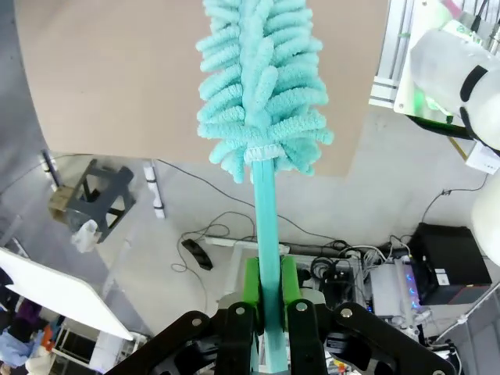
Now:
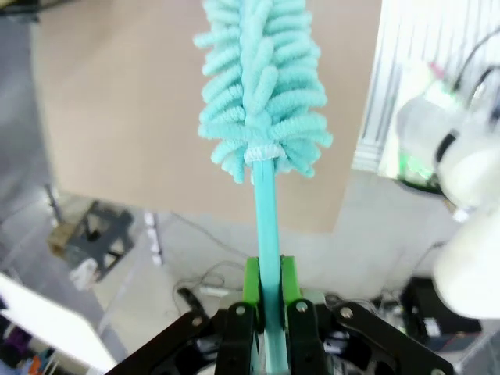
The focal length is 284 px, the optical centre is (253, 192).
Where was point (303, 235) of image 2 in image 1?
[308, 181]
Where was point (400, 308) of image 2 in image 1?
[409, 256]
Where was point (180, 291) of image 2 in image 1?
[184, 243]
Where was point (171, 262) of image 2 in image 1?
[174, 216]
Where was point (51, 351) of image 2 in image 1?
[62, 318]
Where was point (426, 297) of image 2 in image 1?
[437, 247]
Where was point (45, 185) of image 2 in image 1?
[41, 151]
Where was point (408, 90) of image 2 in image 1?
[422, 27]
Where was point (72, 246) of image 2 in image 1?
[71, 209]
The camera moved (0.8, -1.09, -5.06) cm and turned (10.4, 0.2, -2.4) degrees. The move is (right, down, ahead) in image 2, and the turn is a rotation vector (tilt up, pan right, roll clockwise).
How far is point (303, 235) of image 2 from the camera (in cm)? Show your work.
Match in image 1: (308, 181)
Lens distortion: small
With the camera's turn undone = (308, 181) rotated by (-10.4, -0.2, 2.4) degrees = (307, 235)
Shift in x = 307 − 303 = 4 px, too small to triangulate
Depth ≈ 157.9 cm
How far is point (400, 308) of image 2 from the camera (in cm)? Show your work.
Match in image 1: (409, 256)
Lens distortion: too large to triangulate
Depth ≈ 163.1 cm
